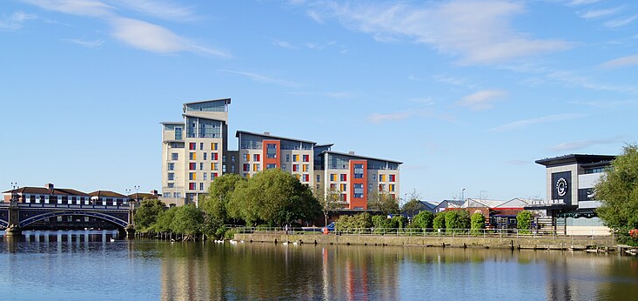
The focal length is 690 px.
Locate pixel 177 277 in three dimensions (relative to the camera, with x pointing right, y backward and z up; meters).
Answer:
(-11.45, -55.09, -10.29)

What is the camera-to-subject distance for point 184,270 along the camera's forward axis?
61.8 metres

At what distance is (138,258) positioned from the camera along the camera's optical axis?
77294 mm

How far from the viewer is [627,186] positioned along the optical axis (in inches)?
2863

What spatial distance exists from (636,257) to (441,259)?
19.0 metres

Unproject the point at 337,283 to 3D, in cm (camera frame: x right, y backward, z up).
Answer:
(134, -5039, -976)

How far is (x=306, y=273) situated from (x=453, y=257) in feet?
68.7

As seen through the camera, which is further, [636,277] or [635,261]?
[635,261]

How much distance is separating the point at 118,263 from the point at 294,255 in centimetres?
1954

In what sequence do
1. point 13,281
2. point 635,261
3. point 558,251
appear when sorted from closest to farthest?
point 13,281
point 635,261
point 558,251

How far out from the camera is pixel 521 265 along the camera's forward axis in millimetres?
62099

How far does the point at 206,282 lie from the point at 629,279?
30.9m

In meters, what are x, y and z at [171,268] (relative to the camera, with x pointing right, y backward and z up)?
(-13.88, -64.02, -11.06)

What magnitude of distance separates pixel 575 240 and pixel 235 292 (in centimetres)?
4951

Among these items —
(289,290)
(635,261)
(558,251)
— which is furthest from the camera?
(558,251)

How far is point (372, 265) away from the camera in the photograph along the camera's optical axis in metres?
64.0

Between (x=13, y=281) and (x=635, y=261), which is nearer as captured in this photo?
(x=13, y=281)

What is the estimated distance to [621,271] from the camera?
55.1 m

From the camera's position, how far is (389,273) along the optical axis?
56650mm

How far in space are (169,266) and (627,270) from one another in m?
40.9

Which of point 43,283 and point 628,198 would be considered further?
point 628,198

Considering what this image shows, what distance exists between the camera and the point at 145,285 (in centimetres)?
5023

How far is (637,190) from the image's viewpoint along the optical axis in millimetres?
70712
